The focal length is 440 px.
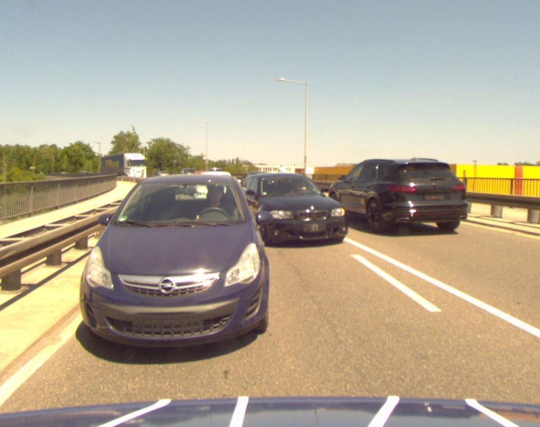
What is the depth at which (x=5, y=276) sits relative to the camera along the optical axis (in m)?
4.48

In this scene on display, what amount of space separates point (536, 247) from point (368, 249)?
3231mm

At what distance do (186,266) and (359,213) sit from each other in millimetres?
7929

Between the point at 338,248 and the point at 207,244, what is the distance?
5333mm

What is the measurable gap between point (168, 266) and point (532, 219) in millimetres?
9911

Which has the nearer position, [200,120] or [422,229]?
[422,229]

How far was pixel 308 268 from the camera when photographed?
7.41m

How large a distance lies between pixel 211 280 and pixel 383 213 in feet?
22.0

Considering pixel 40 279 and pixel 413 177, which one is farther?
pixel 413 177

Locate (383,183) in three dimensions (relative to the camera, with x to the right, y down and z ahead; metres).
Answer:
(2.51, -0.67, 10.05)

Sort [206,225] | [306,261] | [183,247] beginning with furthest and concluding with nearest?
1. [306,261]
2. [206,225]
3. [183,247]

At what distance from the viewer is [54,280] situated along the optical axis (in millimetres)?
6211

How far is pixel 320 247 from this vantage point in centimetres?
923

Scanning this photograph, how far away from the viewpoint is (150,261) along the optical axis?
3.82 meters

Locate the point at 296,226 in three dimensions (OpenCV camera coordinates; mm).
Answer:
(483, 233, 8407)

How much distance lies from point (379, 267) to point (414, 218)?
79.6 inches

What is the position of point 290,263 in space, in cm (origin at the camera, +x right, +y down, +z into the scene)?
(33, 85, 779)

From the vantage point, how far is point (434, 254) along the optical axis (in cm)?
849

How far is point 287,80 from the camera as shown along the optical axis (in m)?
35.6

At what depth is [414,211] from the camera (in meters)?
8.98

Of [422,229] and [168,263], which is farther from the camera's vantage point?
[422,229]

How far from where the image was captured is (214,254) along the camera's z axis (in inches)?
154

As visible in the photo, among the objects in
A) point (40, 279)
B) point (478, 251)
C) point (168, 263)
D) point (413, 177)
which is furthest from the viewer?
point (413, 177)
